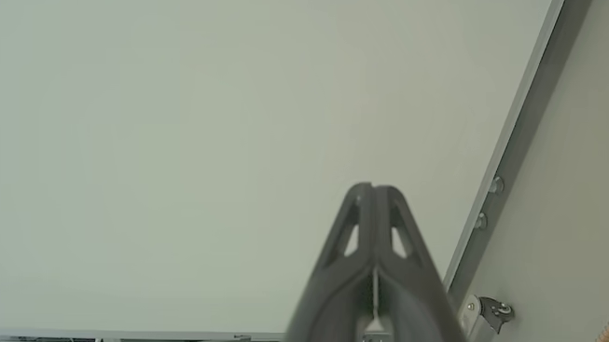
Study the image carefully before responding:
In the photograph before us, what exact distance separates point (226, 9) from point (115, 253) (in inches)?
18.89

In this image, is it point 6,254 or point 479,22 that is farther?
point 6,254

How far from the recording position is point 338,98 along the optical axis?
71.5cm

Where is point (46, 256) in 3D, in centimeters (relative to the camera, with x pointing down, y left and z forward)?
(14.9, 44.5, 84.7)

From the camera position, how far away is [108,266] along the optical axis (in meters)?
0.867

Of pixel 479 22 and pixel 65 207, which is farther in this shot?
pixel 65 207

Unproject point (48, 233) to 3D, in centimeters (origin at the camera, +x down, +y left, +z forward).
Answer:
(10.5, 42.8, 82.0)

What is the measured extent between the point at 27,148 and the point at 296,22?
446 millimetres

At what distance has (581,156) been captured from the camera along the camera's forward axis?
66.2 cm

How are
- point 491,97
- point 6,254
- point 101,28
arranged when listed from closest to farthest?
point 101,28 → point 491,97 → point 6,254

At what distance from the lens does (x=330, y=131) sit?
2.447 feet

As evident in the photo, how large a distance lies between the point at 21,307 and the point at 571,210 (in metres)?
0.987

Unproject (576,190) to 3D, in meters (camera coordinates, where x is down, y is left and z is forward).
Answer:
(0.031, -0.420, 0.665)

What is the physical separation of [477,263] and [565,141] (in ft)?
1.182

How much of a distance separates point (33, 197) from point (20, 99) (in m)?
0.172

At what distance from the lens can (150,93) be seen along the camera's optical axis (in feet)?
2.293

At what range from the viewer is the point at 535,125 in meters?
0.787

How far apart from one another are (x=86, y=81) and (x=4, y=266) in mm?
399

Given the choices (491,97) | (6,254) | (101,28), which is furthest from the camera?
(6,254)

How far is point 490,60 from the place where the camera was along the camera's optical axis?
0.688 metres

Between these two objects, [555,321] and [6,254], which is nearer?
[555,321]

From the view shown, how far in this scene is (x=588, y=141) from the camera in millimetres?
651

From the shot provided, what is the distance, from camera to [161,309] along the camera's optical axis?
0.937 metres
